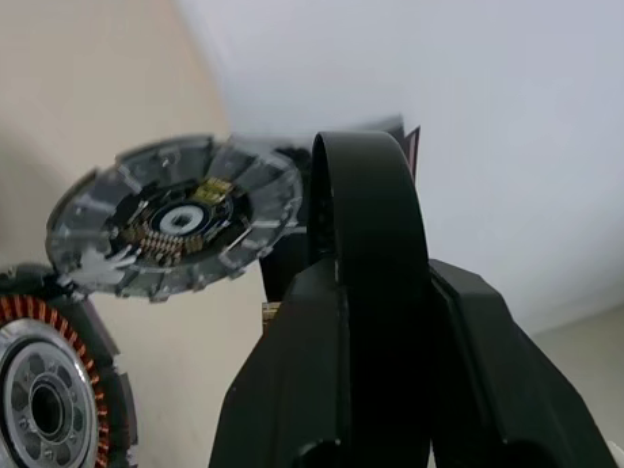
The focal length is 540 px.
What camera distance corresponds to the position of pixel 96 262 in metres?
0.191

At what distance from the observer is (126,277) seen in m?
0.204

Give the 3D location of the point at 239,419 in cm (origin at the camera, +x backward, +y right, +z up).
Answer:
(-6.2, -0.8, -2.2)

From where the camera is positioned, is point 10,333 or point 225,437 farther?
point 10,333

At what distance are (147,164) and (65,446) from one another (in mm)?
92

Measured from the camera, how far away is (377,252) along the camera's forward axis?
0.081 metres

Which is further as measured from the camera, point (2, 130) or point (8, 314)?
point (2, 130)

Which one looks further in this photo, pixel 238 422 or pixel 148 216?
pixel 148 216

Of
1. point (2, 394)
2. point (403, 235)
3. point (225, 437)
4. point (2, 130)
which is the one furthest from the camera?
point (2, 130)

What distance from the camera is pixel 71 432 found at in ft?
0.569

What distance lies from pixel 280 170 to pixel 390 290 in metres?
0.114

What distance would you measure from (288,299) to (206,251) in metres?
0.143

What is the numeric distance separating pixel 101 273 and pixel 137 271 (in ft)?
0.045

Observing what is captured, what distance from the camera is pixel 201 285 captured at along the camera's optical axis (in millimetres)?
222

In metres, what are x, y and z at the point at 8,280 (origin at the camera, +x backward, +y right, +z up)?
(-0.168, -0.094, -0.014)

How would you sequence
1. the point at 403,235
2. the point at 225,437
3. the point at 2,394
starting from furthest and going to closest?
1. the point at 2,394
2. the point at 403,235
3. the point at 225,437

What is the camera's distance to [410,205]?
0.085 meters

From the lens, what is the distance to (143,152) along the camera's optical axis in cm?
16.1

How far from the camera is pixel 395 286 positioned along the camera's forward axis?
80 millimetres

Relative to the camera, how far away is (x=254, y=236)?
21.0 centimetres

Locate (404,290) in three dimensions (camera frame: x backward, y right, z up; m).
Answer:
(-0.079, 0.014, -0.009)

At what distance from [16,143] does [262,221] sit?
0.128 m
